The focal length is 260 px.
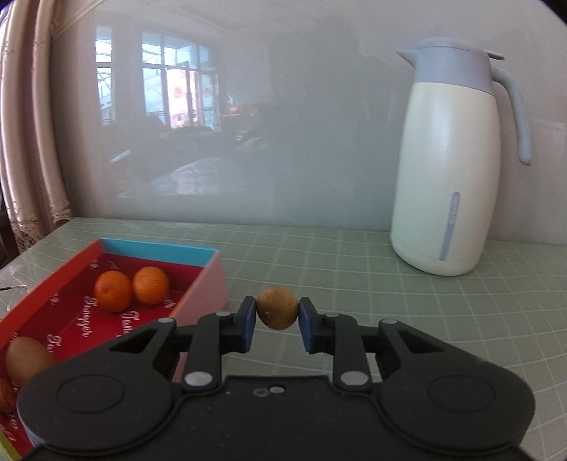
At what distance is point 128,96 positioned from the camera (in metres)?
0.407

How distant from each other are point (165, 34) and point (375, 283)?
0.521 metres

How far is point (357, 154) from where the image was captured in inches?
14.25

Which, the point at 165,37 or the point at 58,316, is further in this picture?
the point at 165,37

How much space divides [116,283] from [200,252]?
0.311ft

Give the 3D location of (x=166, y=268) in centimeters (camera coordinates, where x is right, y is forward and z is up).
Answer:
(-11.7, 26.1, -2.9)

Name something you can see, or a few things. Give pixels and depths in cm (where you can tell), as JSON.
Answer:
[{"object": "green checked counter", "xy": [390, 294], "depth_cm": 25.1}, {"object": "small brown fruit", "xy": [277, 308], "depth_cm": 12.0}, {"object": "red-lined box", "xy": [198, 301], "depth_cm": 19.4}, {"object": "larger brown fruit", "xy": [25, 358]}, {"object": "white jug", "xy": [450, 177], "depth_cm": 21.9}]

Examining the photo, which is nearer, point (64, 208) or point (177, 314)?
point (177, 314)

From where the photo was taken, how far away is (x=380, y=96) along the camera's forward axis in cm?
31.3

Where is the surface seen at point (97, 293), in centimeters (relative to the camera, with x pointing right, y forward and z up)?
(-18.1, 21.9, -5.2)

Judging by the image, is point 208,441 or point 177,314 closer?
point 208,441

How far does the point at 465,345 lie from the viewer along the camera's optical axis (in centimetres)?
17.7

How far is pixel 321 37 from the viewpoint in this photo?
29.3 centimetres

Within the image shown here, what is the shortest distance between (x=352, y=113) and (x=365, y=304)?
26.2 cm

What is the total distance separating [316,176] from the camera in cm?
39.4

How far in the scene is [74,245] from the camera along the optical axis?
384 mm

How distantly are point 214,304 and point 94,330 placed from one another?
0.135m

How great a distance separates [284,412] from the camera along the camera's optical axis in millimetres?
47
